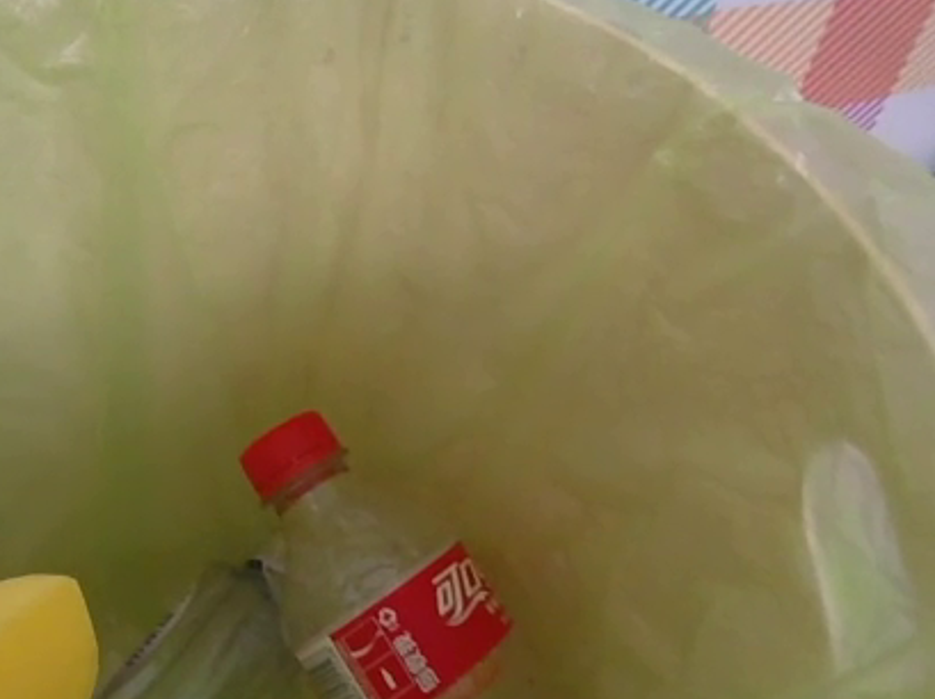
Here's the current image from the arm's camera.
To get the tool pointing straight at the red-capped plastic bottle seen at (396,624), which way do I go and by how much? left by 4.0 centimeters, down by 12.7 centimeters
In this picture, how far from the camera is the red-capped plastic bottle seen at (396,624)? around 25.6 centimeters
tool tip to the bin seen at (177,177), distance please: around 19.1 centimeters
